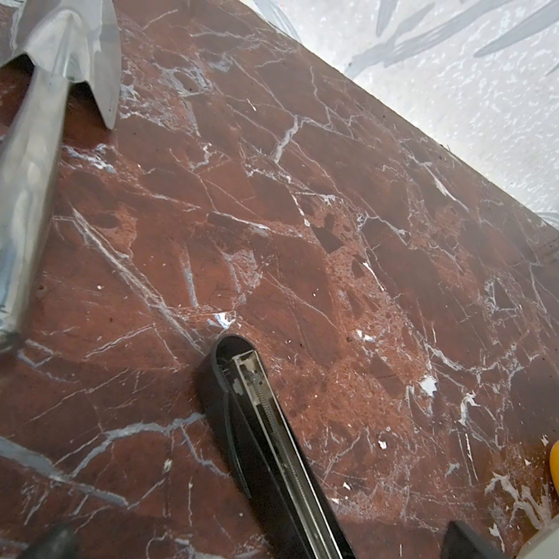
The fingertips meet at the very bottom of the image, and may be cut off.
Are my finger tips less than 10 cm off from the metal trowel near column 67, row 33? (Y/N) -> N
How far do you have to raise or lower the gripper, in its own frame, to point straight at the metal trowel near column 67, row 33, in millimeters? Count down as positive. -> -131
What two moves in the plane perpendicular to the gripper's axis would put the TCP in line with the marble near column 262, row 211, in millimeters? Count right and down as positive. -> (6, -39)
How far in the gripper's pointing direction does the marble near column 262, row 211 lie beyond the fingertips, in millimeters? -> 213
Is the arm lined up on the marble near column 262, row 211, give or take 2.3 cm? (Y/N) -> N
